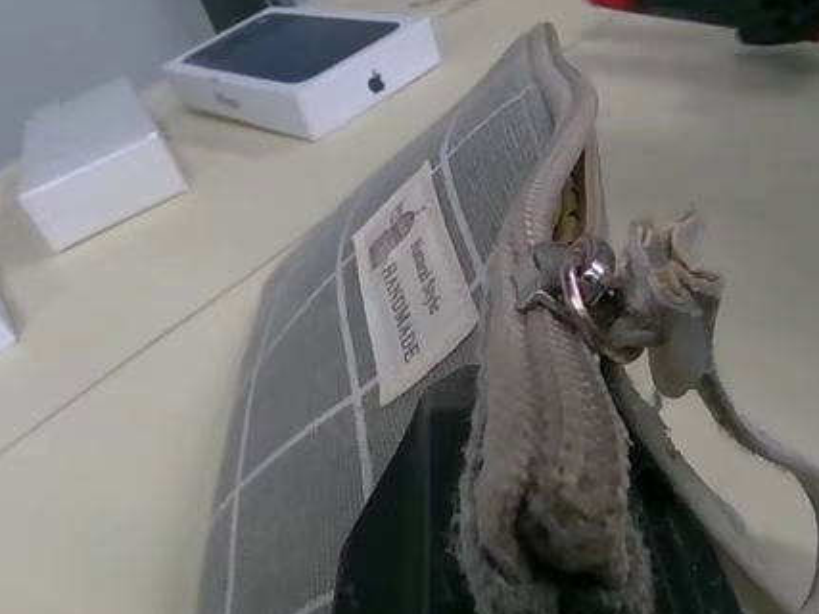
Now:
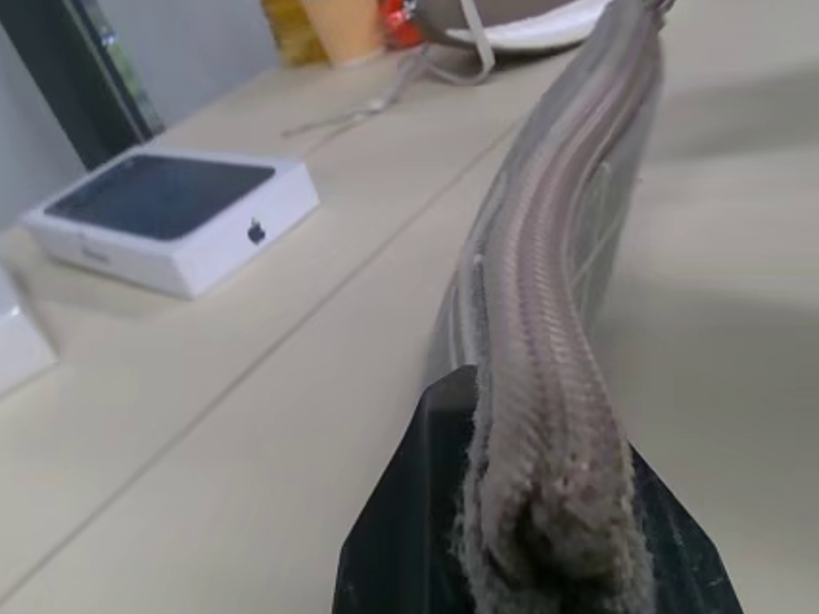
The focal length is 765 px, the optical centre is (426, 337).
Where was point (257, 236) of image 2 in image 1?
[377, 87]
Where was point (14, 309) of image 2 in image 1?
[152, 134]
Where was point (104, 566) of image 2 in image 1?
[217, 340]
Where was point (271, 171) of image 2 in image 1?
[395, 26]
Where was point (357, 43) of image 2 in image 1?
out of view
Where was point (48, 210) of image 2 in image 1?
[186, 60]
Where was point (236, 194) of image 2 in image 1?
[360, 45]
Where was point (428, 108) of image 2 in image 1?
out of view
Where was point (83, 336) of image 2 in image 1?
[211, 169]
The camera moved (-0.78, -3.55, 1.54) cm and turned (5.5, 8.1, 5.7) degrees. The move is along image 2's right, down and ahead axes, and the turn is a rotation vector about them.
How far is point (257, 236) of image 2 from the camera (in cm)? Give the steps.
In image 1: (377, 87)
Lens distortion: small
Corrected for the turn = (377, 87) rotated by (-5.5, -8.1, -5.7) degrees = (248, 173)
Disparity in y = 173 - 236 = -63 px
Pixels from centre = 173 - 337 = -164 px
Depth = (focal length * move down - pixels from centre * move ahead) / disparity = (765 * (-3.55) - (-164) * 1.54) / (-63) = (-2715.75 - (-252.56)) / (-63) = -2463.19 / (-63) = 39.1 cm
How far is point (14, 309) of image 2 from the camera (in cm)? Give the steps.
In image 1: (152, 134)
Lens distortion: small
Corrected for the turn = (152, 134) rotated by (-5.5, -8.1, -5.7) degrees = (13, 235)
Disparity in y = 235 - 309 = -74 px
Pixels from centre = 235 - 337 = -102 px
Depth = (focal length * move down - pixels from centre * move ahead) / disparity = (765 * (-3.55) - (-102) * 1.54) / (-74) = (-2715.75 - (-157.08)) / (-74) = -2558.67 / (-74) = 34.6 cm
